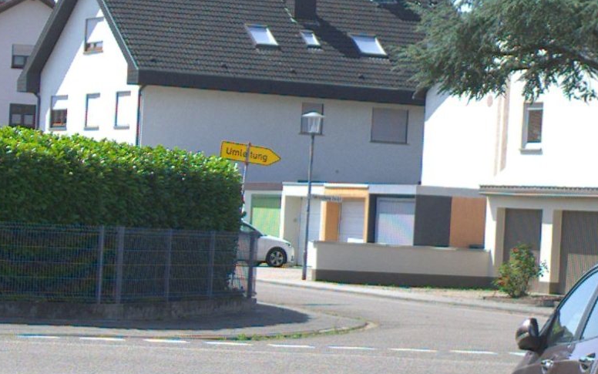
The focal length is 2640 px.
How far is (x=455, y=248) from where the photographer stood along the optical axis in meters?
68.9

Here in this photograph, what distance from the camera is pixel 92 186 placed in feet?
117

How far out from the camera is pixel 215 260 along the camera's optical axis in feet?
131

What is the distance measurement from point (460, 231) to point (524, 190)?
503 centimetres

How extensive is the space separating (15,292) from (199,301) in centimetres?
408

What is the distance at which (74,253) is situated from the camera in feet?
117

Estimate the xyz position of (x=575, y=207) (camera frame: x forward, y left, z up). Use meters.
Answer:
(66.87, -6.96, -0.51)

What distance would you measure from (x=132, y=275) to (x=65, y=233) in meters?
1.77

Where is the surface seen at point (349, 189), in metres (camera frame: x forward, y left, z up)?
(78.63, -1.50, -0.07)

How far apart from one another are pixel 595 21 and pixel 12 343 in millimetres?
30526

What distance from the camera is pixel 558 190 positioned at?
67.4 metres

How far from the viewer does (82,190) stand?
35.7 meters

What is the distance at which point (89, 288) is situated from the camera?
36.1 meters

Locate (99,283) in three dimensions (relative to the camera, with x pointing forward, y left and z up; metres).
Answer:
(36.20, 2.75, -1.32)

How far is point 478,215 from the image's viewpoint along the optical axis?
7393 centimetres

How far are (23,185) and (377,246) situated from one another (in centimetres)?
3343

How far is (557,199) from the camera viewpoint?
67681 millimetres

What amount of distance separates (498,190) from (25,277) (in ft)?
131
